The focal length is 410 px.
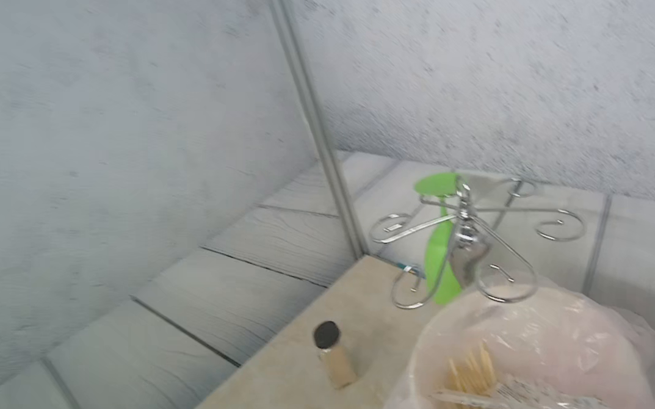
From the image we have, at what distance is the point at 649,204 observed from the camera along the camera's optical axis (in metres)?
0.43

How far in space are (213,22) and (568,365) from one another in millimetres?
683

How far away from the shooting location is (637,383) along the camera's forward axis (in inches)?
11.36

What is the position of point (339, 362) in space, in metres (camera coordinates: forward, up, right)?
(0.651, -0.232, 0.024)

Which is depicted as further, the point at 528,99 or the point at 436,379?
the point at 528,99

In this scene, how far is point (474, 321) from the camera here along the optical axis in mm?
398

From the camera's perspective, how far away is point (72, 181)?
2.061ft

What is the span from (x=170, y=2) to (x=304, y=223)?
0.43 metres

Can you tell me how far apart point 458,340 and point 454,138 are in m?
0.33

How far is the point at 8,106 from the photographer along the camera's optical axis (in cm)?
57.5

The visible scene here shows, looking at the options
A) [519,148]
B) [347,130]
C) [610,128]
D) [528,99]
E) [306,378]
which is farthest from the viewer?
[347,130]

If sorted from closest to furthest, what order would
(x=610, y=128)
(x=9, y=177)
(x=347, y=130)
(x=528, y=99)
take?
(x=610, y=128) < (x=528, y=99) < (x=9, y=177) < (x=347, y=130)

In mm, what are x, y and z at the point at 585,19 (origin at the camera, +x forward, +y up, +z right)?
(400, 184, 276)

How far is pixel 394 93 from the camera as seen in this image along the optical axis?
0.68 meters

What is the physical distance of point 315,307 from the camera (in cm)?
85.1

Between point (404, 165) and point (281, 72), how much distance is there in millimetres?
286

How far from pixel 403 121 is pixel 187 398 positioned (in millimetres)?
599

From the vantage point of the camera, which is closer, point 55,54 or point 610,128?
point 610,128

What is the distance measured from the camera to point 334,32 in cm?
73.3

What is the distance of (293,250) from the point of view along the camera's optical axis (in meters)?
0.88

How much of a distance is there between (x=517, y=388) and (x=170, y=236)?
567mm

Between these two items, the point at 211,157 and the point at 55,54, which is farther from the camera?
the point at 211,157

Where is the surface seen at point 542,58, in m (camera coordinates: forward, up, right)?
(0.458, 0.164, 0.260)
